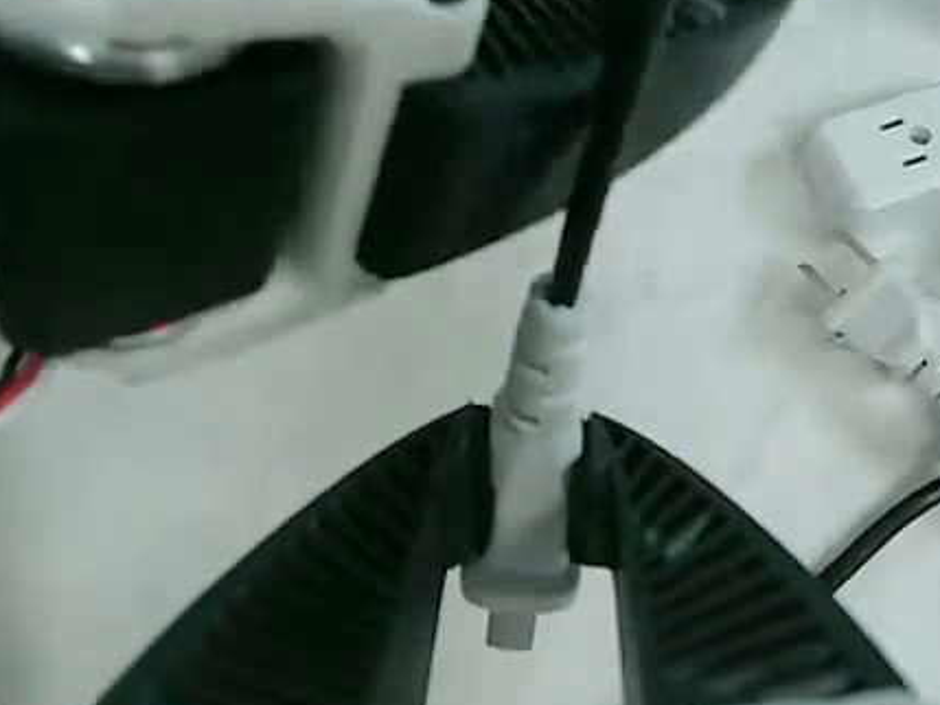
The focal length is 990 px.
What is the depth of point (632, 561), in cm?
10.2
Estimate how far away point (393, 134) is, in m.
0.095
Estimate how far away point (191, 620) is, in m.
0.090
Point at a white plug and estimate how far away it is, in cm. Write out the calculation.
Position in the image: (881, 316)
Edges: (890, 373), (934, 297)
Apparent size = sqrt((934 - 890)^2 + (373 - 297)^2) = 88 px
Physical size ≈ 2.1 cm
Distance = focal length * physical size / apparent size = 990 * 2.1 / 88 = 23.6 cm
